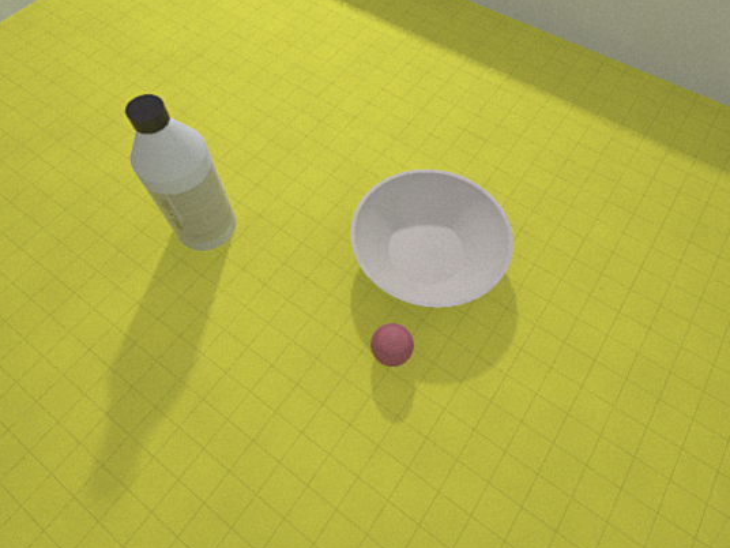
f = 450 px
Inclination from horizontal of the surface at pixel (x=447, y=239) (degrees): 0
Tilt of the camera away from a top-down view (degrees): 27
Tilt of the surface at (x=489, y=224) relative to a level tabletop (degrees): 46
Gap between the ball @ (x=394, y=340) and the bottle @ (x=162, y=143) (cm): 19
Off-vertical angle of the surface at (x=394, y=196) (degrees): 45
